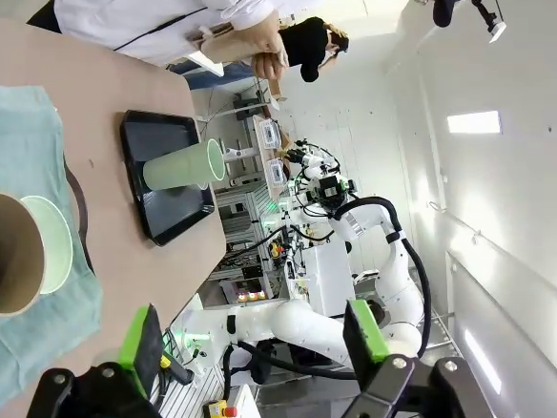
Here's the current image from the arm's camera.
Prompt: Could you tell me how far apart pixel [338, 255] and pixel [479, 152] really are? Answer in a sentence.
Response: The 3D distance between pixel [338, 255] and pixel [479, 152] comes to 1.58 m.

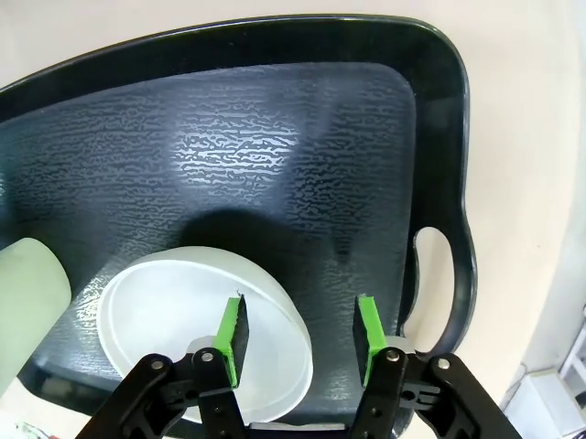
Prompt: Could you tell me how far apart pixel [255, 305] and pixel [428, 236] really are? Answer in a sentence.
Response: The 3D distance between pixel [255, 305] and pixel [428, 236] comes to 0.10 m.

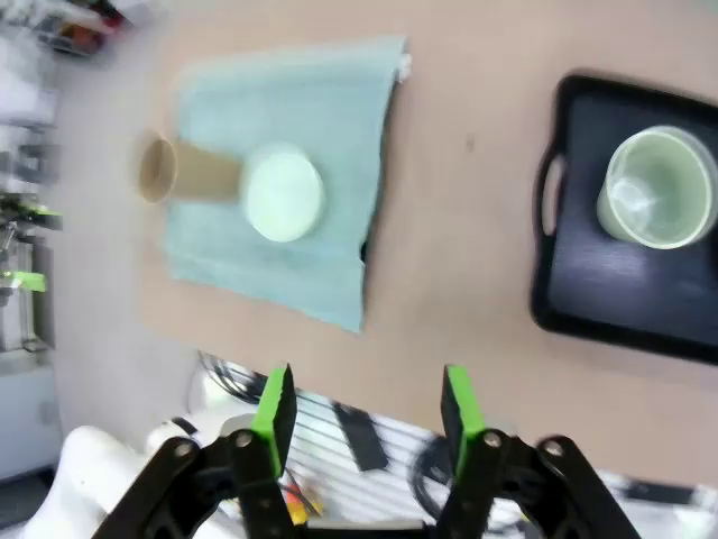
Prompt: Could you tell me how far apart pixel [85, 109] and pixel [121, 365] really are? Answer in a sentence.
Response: The 3D distance between pixel [85, 109] and pixel [121, 365] comes to 1.88 m.

